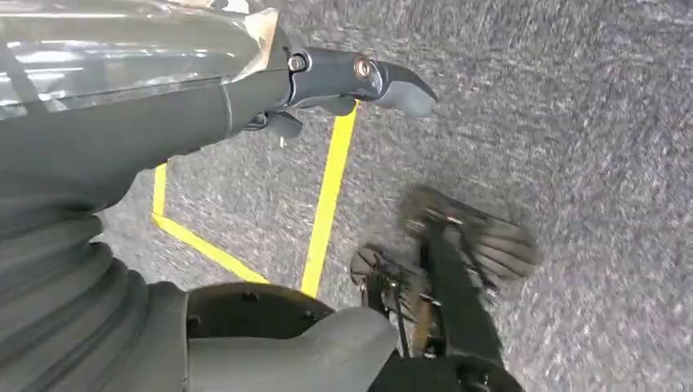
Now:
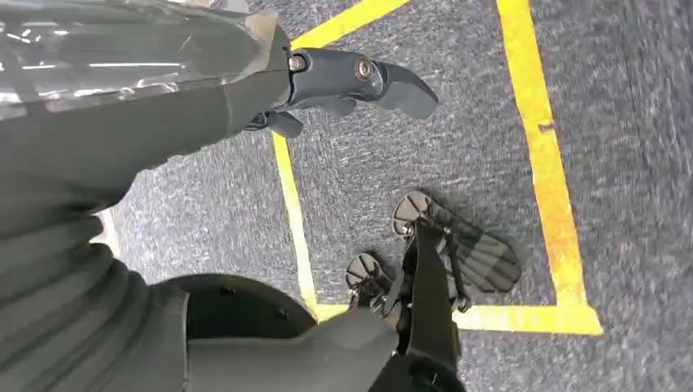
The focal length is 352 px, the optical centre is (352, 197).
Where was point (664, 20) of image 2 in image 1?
out of view
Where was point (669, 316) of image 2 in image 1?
[671, 243]
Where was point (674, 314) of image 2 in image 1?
[675, 240]
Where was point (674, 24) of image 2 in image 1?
out of view
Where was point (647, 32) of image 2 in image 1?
out of view
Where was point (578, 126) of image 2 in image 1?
[542, 81]
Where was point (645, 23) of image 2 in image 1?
out of view
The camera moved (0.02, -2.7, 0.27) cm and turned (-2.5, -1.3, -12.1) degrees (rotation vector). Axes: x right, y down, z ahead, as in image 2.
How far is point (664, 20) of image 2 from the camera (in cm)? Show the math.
Match in image 1: out of view, so can't triangulate
Estimated depth ≈ 43.9 cm
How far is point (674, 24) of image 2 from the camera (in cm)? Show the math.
Match in image 1: out of view, so can't triangulate
Estimated depth ≈ 43.5 cm
